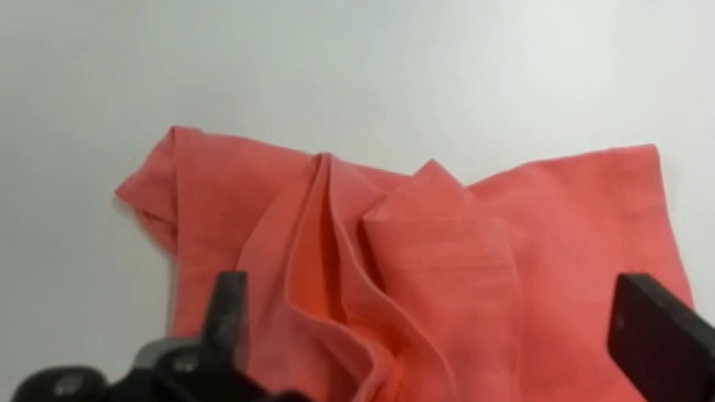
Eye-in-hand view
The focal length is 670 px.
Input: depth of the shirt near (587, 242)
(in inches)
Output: 11.7 in
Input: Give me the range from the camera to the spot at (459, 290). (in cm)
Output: 27.4 cm
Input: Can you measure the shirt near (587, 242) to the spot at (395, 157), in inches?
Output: 3.5 in
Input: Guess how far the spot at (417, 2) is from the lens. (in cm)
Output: 30.5 cm
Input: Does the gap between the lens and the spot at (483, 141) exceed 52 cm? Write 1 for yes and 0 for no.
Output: 0
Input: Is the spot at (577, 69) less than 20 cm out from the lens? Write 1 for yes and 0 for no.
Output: 0
